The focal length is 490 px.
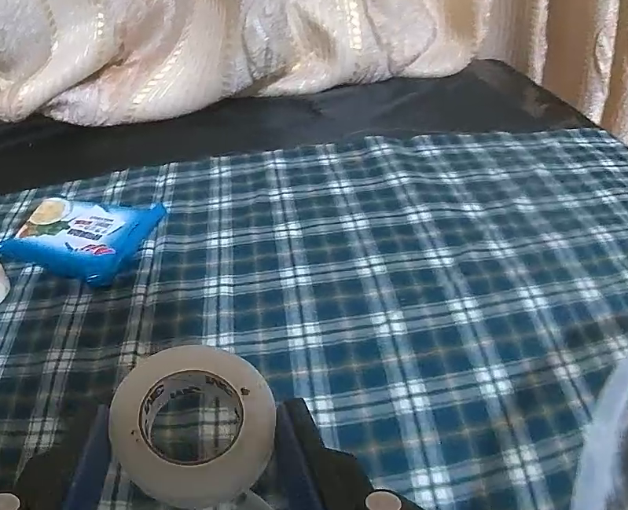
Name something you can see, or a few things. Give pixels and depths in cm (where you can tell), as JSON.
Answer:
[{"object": "dark table", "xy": [351, 104], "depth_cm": 41.4}, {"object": "clear plastic bowl", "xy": [611, 426]}, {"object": "blue sachet", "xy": [88, 237], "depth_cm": 24.1}, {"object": "blue-and-white checked cloth", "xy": [430, 300], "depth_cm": 22.7}]

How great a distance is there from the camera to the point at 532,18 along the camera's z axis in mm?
475

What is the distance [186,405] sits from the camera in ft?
0.600

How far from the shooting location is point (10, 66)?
1.265 ft

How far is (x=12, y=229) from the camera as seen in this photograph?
0.948 feet

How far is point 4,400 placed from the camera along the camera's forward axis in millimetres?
180

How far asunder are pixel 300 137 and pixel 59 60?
9.44 inches

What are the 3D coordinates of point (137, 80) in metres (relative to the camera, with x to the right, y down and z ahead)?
(-0.153, -0.163, 0.402)

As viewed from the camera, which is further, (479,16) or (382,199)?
(479,16)

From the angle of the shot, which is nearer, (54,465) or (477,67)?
(54,465)

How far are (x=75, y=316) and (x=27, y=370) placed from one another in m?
0.039

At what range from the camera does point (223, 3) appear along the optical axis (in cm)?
35.7

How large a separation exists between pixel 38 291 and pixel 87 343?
0.059 m

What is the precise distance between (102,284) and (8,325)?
2.25 inches

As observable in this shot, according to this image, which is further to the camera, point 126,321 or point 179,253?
point 179,253

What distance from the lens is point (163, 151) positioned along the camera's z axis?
0.361m

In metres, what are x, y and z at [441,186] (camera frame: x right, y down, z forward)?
(0.084, -0.044, 0.309)

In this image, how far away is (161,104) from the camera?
15.66 inches
